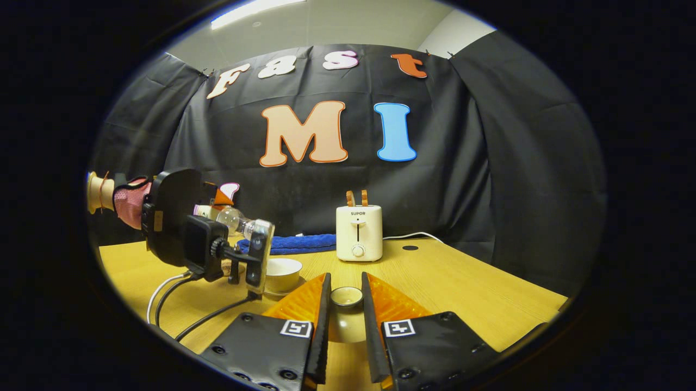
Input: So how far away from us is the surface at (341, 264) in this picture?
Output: Around 0.442 metres.
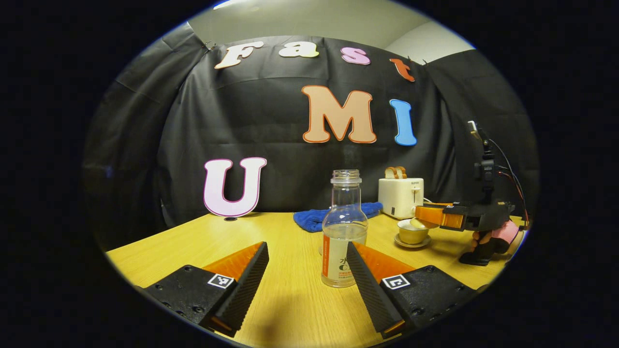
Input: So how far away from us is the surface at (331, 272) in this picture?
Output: Around 0.170 metres.
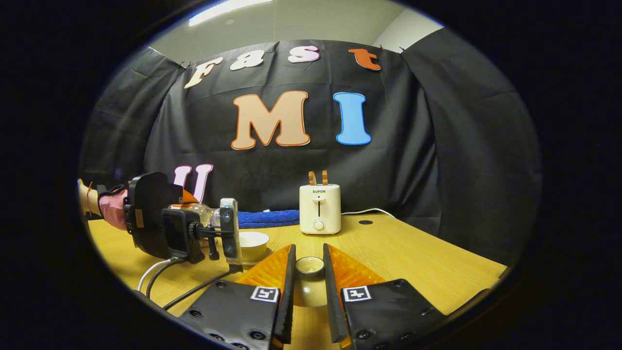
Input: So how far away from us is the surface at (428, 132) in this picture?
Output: Around 0.573 metres.
